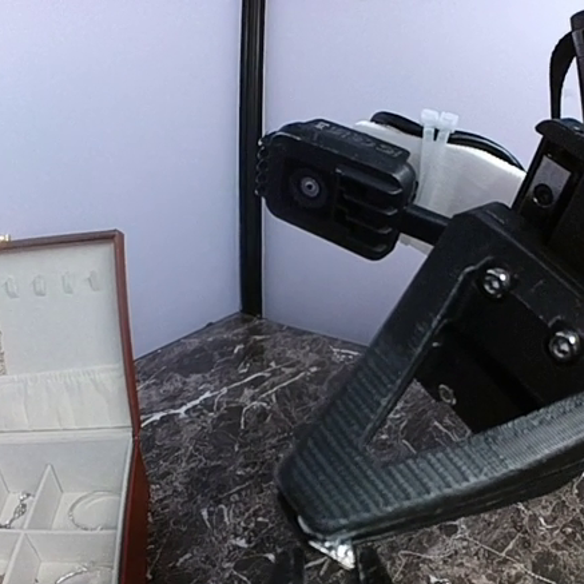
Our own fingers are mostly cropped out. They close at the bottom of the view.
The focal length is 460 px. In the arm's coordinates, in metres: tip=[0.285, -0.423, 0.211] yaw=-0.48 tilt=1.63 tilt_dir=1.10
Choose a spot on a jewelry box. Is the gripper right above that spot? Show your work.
Jewelry box: pixel (23, 567)
Going straight down, the gripper lands at: (327, 566)
Offset right in the picture ~ -0.210 m
Offset up in the picture ~ 0.103 m
Picture right, in the arm's axes = (cos(yaw), sin(yaw)) = (cos(-0.48), sin(-0.48)) = (0.887, -0.462)
Picture up, in the arm's axes = (-sin(yaw), cos(yaw)) = (0.462, 0.887)
Move = offset right * picture right + offset up * picture up = -0.210 * (0.887, -0.462) + 0.103 * (0.462, 0.887) = (-0.139, 0.188) m
Goal = tip + move = (0.285, -0.423) + (-0.139, 0.188) = (0.146, -0.235) m
Distance to move = sqrt((-0.139)**2 + 0.188**2) = 0.234 m
Lined up (within 0.02 m)? 0.234 >= 0.02, so no
